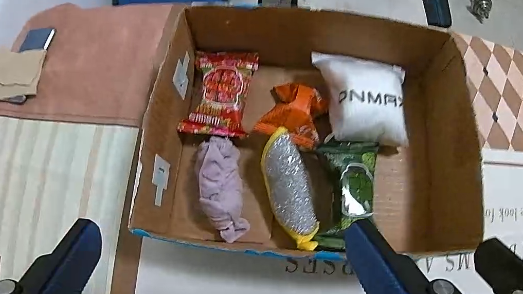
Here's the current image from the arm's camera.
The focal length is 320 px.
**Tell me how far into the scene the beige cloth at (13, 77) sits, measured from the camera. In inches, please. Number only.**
18

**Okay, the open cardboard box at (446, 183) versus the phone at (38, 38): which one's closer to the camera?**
open cardboard box

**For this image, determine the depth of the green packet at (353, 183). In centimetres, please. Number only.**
30

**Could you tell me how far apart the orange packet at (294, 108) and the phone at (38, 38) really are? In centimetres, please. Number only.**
47

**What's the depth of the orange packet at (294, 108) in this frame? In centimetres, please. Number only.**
33

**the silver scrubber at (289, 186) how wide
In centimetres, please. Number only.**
5

